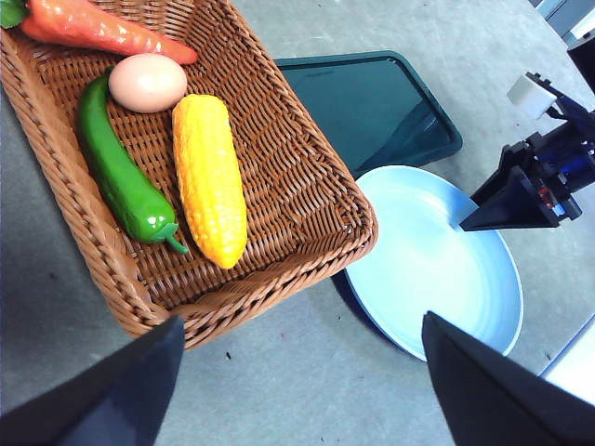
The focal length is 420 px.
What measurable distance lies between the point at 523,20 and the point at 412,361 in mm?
783

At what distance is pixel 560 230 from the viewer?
0.533 m

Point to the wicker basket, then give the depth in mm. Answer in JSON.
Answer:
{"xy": [306, 196], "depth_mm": 347}

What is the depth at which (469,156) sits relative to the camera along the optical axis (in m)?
0.530

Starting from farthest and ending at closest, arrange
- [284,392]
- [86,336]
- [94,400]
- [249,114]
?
[249,114]
[284,392]
[86,336]
[94,400]

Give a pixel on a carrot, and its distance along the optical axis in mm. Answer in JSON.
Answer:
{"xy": [103, 31], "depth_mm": 314}

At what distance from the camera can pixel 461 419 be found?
0.320ft

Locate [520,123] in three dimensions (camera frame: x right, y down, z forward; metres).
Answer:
(0.317, -0.148, 0.625)

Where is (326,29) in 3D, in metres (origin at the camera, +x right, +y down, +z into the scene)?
(0.028, -0.248, 0.539)

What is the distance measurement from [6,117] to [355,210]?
10.54 inches

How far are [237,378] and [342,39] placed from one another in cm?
43.5

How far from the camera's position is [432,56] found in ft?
2.023

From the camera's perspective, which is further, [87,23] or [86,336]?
[87,23]

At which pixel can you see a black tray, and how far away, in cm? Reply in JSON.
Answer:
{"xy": [372, 106], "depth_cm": 49.4}

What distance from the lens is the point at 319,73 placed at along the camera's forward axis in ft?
1.585

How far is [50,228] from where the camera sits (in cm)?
28.6

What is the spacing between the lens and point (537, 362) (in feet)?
1.338

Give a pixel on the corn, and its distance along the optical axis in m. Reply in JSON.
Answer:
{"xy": [210, 177], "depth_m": 0.293}

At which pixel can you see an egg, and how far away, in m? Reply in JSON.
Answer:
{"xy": [147, 82], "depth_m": 0.319}

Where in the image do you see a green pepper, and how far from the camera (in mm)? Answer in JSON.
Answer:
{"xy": [121, 176], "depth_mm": 278}

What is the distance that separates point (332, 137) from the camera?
441mm

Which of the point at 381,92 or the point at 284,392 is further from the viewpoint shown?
the point at 381,92

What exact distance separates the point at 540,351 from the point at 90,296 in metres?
0.404
